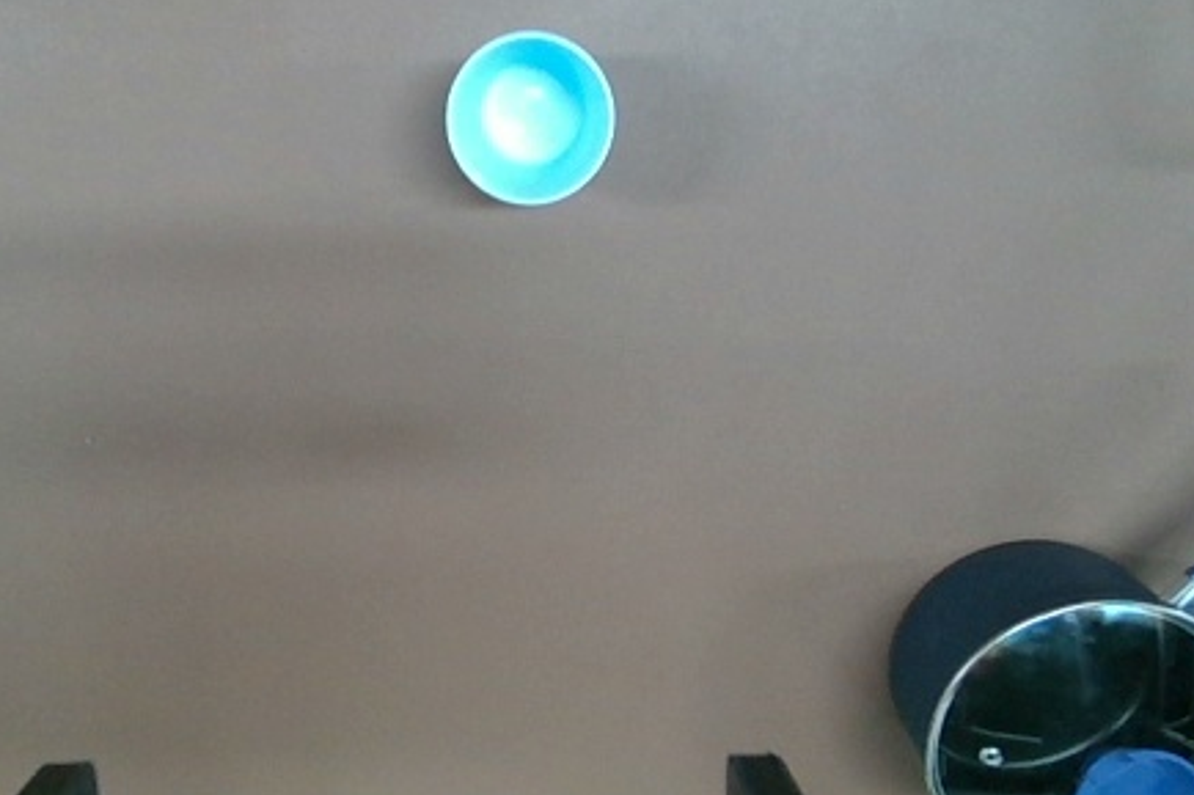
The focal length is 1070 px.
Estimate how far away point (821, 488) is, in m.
0.618
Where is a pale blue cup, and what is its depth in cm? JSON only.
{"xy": [526, 105], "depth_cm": 56.1}
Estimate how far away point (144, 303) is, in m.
0.611
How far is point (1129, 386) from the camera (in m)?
0.591
